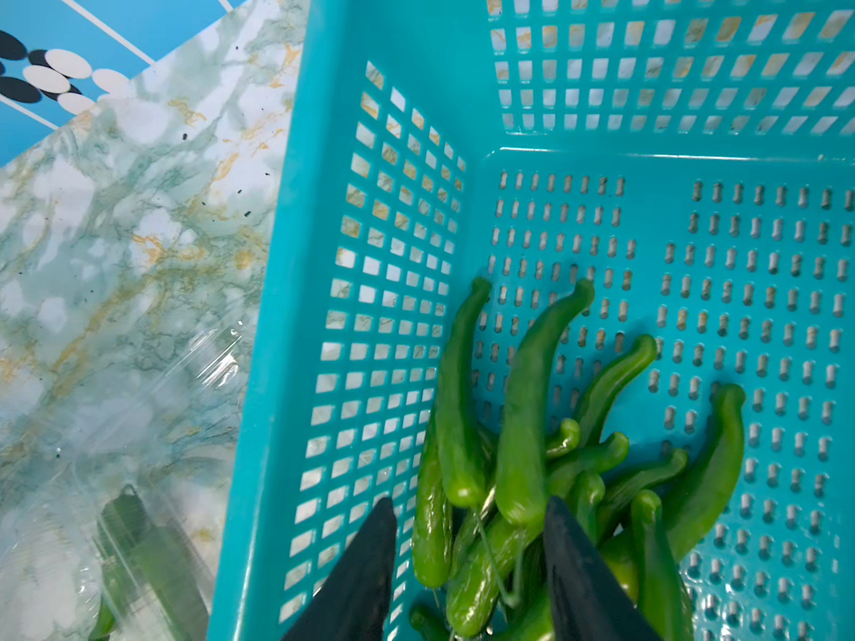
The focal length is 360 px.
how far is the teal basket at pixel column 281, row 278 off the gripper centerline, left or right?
0.06 m left, roughly.
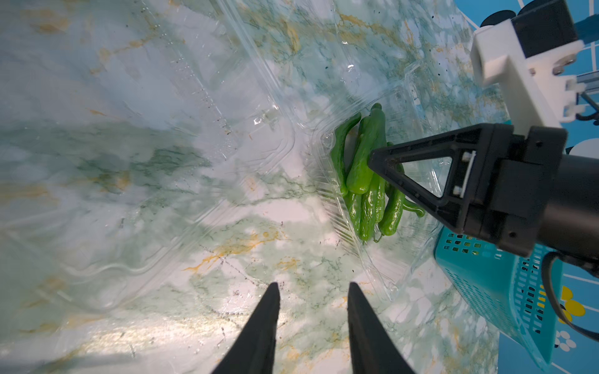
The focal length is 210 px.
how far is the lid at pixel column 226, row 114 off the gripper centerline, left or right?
0.07 m left, roughly.
